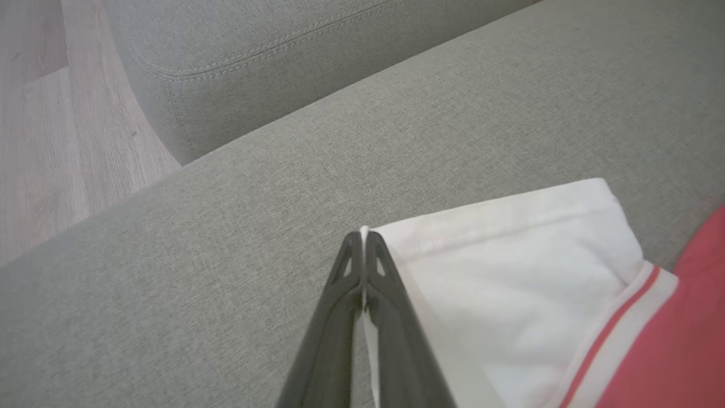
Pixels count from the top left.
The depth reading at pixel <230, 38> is 10.2 inches.
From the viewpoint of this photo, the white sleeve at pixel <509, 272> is 5.1 inches away.
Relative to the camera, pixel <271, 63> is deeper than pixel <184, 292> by 5.3 inches.
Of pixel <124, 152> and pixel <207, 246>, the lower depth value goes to pixel <207, 246>.
